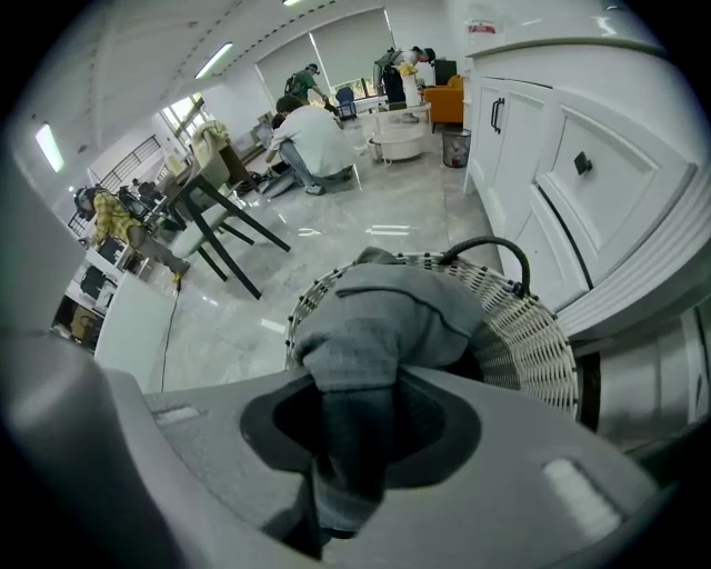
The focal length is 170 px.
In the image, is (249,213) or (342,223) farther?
(249,213)

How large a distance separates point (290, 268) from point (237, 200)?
6.676 feet

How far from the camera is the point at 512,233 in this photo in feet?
1.30

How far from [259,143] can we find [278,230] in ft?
18.77

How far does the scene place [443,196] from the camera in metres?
0.94

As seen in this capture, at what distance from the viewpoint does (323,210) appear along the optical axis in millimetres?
1163

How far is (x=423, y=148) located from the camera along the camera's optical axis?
1.28 m

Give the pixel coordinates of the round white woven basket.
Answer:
(539,332)

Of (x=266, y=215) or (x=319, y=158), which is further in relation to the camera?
(x=266, y=215)

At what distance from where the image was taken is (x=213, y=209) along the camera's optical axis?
739mm

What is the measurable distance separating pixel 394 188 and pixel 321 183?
0.59 m

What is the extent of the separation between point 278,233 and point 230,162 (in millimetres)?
1470

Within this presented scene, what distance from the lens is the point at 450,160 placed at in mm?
1070

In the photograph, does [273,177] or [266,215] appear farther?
[273,177]

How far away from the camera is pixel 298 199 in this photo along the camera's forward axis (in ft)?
4.50

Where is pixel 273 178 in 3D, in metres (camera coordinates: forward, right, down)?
(1.937, -1.165, -1.369)

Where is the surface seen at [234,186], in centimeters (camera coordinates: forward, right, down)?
(180.5, -170.0, -126.8)

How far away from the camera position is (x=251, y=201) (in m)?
1.74

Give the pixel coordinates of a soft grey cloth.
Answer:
[389,316]
